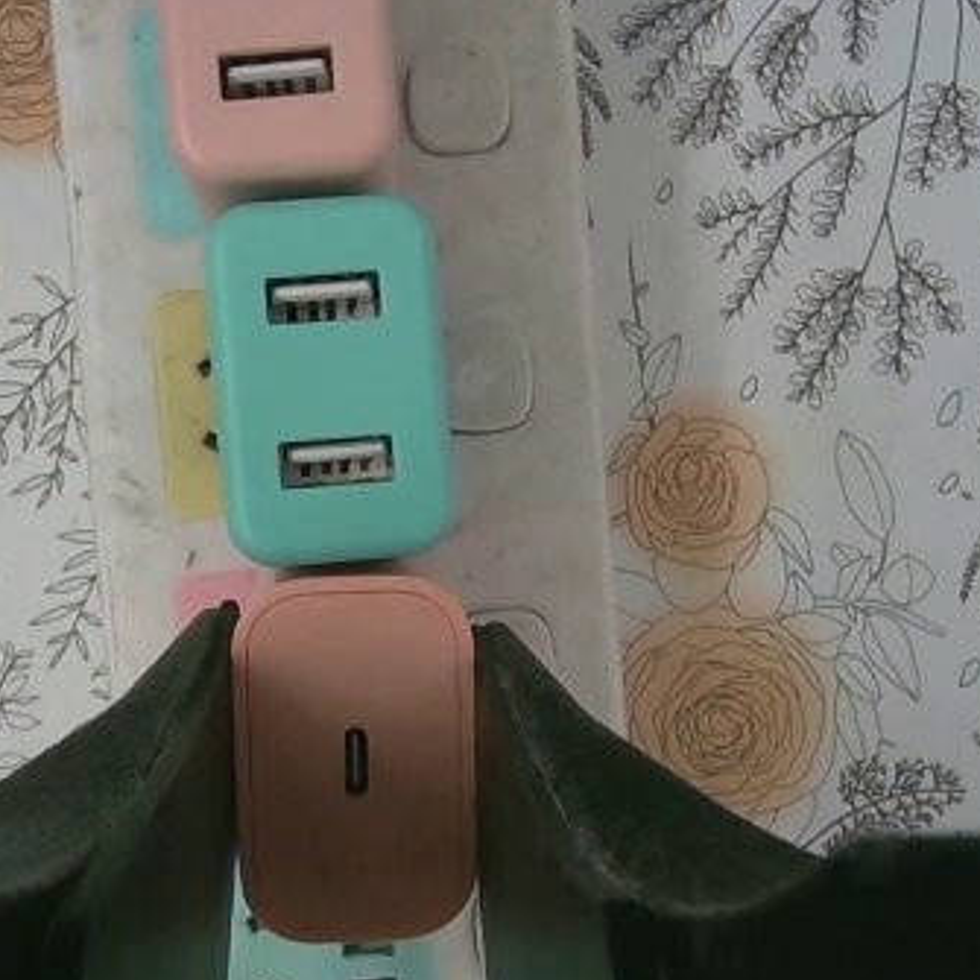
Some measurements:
If this photo were mirrored side-to-side, on which side of centre would the teal cube-shaped charger plug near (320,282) be: left or right?
Answer:
Right.
Measured horizontally, which side edge of the photo is a longer distance from the teal cube-shaped charger plug: left or right?
Answer:
Right.
